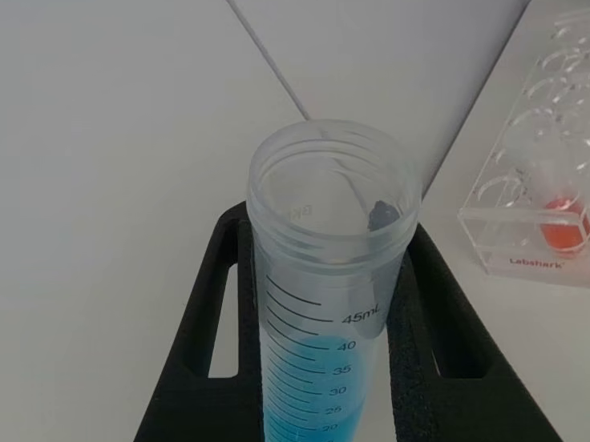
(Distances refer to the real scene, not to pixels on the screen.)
Query: Checking: how far is pixel column 175, row 114 from pixel column 442, row 175?
Result: 30.4 centimeters
Query: How much distance separates the camera from pixel column 442, row 54?
Result: 56.6 centimeters
Query: Is pixel column 175, row 114 nearer the camera than pixel column 498, row 395 is?
Result: No
Query: Tell me how far into the scene pixel column 90, row 202 sits, measured from the camera.
Result: 30.3 centimeters
Query: Estimate depth: pixel column 234, row 427.
Result: 7.0 centimeters
Query: Camera-to-pixel column 442, row 175 range?
Result: 54.0 centimeters
Query: What depth would a depth sensor at the camera report for pixel column 341, row 70?
Result: 45.3 centimeters
